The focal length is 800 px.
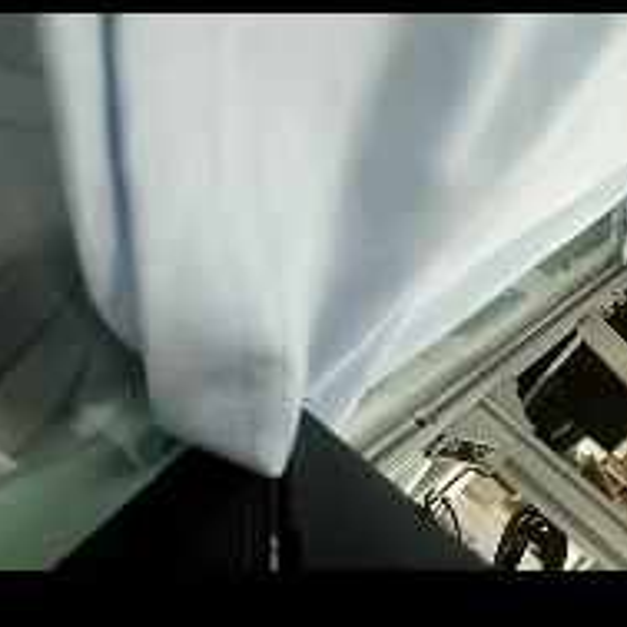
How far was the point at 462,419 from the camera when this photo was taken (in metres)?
0.399

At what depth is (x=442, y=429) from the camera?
0.383m

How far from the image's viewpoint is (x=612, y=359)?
54.1 centimetres

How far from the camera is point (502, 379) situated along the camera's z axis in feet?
1.394

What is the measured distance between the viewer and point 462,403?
0.396m

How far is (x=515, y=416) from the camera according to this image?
1.371 ft
